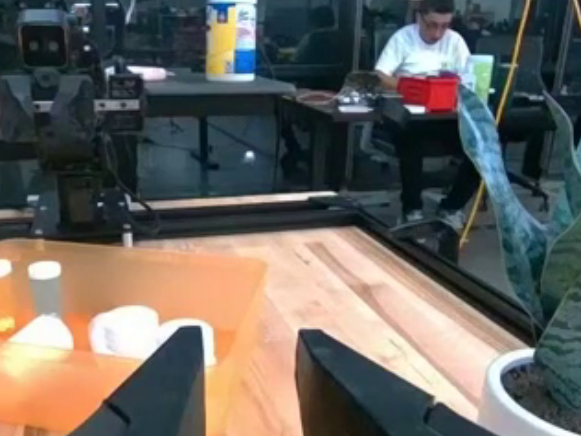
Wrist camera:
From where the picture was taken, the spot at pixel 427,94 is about 8.9 ft away.
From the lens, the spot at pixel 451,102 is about 9.0 ft away.
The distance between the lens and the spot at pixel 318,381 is 0.3 ft.
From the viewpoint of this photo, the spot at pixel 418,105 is 9.1 ft away.
